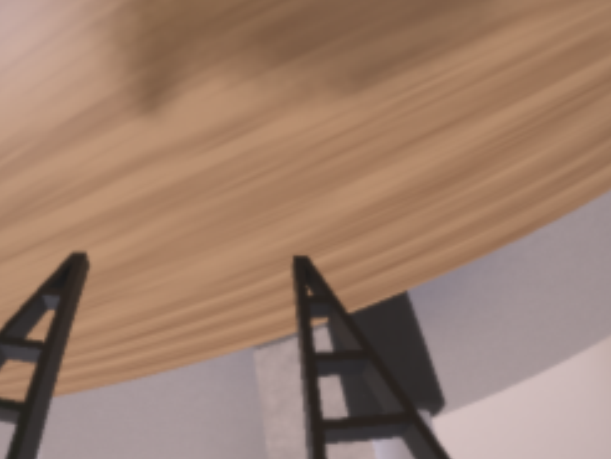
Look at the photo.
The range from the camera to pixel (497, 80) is 15.2 centimeters.
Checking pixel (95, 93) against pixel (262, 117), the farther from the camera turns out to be pixel (262, 117).
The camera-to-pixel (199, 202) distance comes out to 16.6 centimeters.
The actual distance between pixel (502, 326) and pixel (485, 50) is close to 267.0 centimeters.
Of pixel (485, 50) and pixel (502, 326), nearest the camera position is pixel (485, 50).
